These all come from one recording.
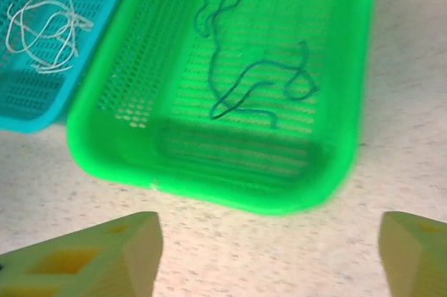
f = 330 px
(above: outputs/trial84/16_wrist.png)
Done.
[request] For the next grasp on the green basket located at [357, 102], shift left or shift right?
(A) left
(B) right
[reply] B
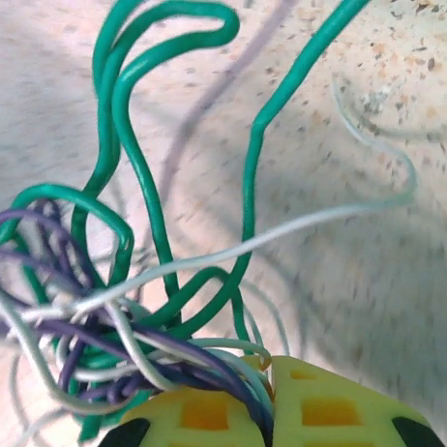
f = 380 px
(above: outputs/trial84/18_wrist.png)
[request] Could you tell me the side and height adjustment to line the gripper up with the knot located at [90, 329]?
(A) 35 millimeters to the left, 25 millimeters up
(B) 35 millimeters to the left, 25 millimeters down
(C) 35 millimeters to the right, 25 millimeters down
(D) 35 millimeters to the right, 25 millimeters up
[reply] A
